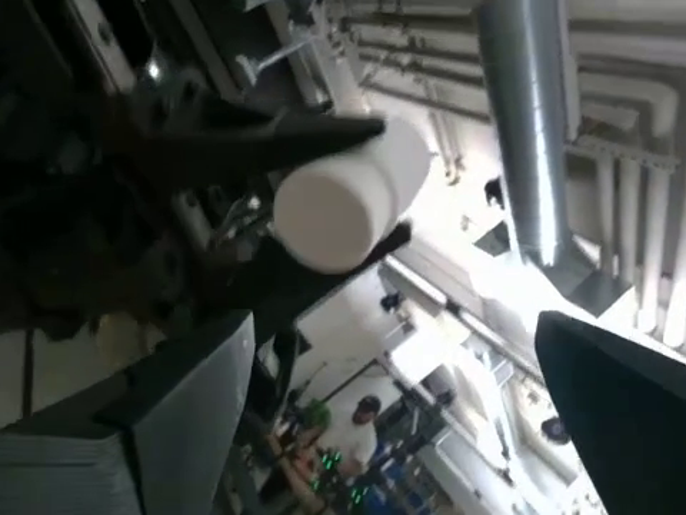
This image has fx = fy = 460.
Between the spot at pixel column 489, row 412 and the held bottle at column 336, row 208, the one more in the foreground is the held bottle at column 336, row 208.
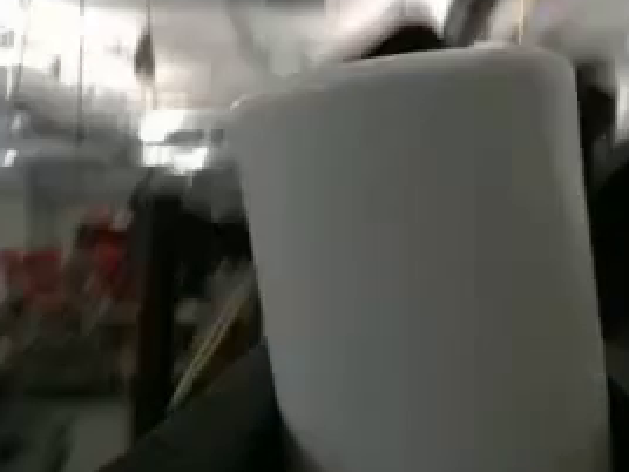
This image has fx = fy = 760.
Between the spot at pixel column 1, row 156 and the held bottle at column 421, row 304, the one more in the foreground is the held bottle at column 421, row 304.
